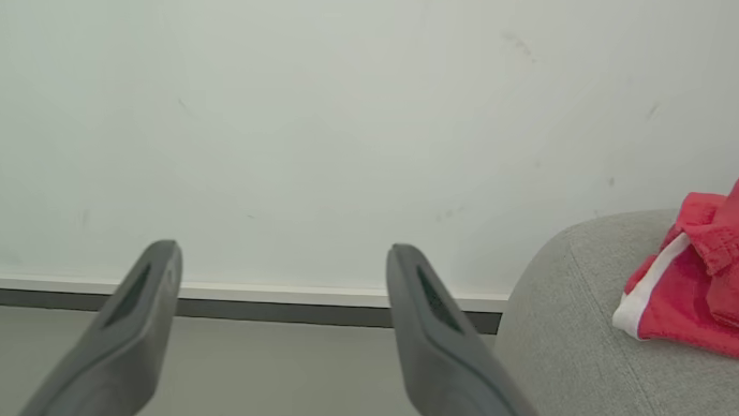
Q: distance camera pixel (425, 10)
Report lengths in cm.
A: 62.5
Q: At what distance from the camera does pixel (669, 196) appear, in cm?
A: 71.3
Q: So how far away from us is pixel (445, 88) in this picture, in cm?
A: 66.5
Q: Looking at this photo, what's the depth of pixel (462, 128), in cm?
A: 68.7
Q: closer to camera: pixel (526, 24) or pixel (435, 373)?
A: pixel (435, 373)
Q: Guess how far pixel (707, 122) is from the lens. Report lengths in cm.
A: 66.8
Q: I need the actual distance from pixel (707, 122) to pixel (462, 128), not the on-screen one. Report lengths in cm.
A: 27.6
